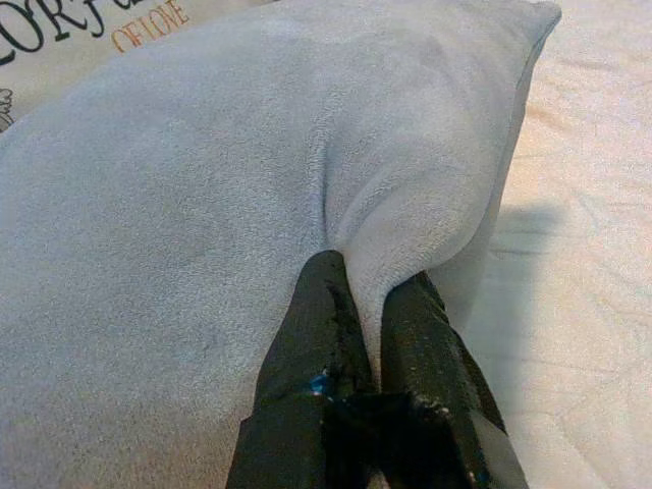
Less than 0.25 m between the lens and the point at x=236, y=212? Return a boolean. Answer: True
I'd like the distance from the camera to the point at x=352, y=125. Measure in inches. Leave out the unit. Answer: 4.6
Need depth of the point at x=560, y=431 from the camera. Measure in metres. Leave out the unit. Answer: 0.224
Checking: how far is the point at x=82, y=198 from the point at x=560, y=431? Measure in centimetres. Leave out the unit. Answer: 25.2
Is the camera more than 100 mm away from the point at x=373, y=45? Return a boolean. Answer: True
